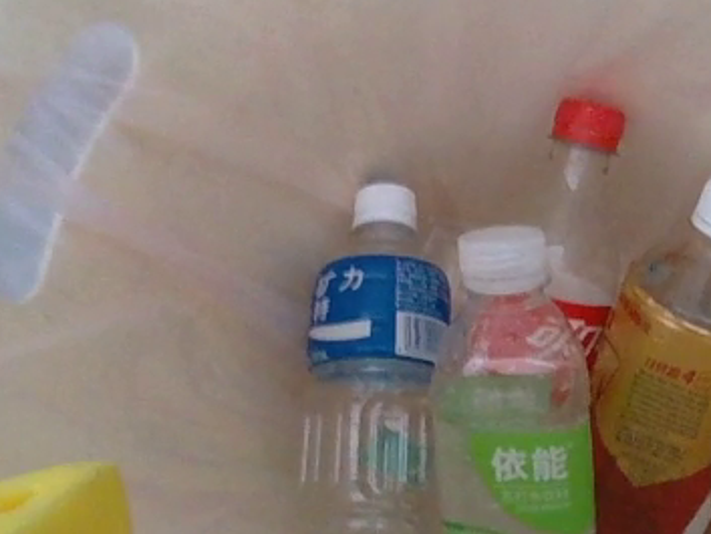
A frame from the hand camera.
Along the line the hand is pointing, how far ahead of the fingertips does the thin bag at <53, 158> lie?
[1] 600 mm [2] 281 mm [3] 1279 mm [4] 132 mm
4
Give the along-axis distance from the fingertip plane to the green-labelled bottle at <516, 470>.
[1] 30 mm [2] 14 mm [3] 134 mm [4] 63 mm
3
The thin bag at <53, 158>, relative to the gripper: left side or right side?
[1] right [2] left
2
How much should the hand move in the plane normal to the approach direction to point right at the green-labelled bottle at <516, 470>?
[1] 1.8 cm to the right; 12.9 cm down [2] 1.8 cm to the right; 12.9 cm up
1
